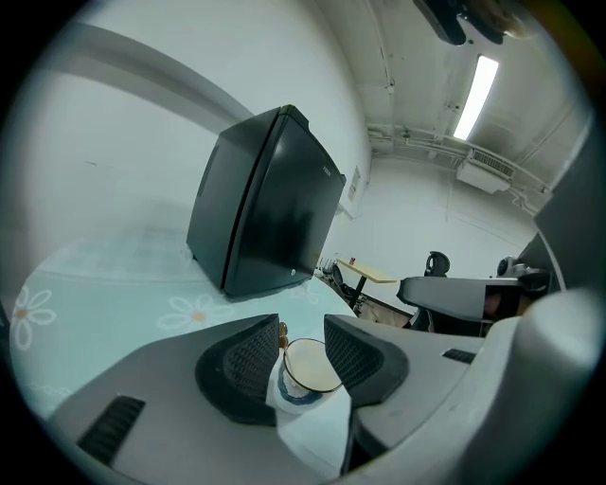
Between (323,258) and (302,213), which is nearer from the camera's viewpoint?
(302,213)

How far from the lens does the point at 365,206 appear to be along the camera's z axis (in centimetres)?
291.5

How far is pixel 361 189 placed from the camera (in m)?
2.76

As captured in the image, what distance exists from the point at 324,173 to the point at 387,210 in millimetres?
2849

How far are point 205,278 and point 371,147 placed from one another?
11.675ft

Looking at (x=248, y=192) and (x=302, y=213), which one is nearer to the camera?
(x=248, y=192)

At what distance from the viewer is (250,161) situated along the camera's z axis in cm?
28.0

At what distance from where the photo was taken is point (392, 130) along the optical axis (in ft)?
5.98

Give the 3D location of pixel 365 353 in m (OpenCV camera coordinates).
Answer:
(0.033, 0.059, 0.061)

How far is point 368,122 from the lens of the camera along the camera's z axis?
1.93 meters

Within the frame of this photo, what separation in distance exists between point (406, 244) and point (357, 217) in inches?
45.86

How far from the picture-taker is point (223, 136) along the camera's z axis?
39.7 cm

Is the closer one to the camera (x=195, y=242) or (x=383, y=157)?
(x=195, y=242)

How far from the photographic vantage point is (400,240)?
2.53m

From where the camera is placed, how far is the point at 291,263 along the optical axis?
0.45m

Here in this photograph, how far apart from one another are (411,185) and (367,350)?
3472 millimetres

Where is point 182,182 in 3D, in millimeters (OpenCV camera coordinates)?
(-624, -313, 579)
